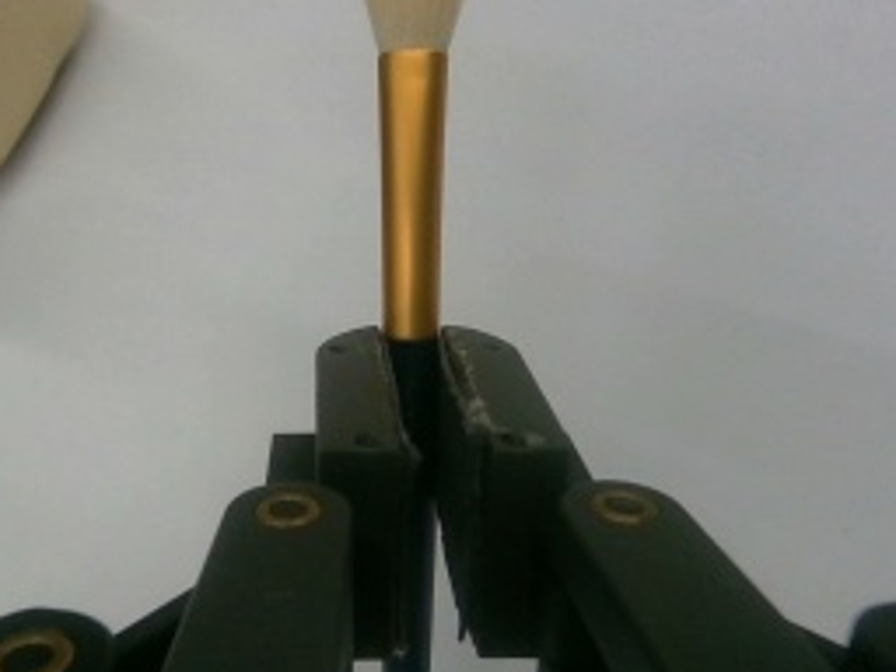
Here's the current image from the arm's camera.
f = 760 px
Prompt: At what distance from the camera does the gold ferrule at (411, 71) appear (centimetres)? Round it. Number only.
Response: 8

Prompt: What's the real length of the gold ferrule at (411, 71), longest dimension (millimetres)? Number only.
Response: 31

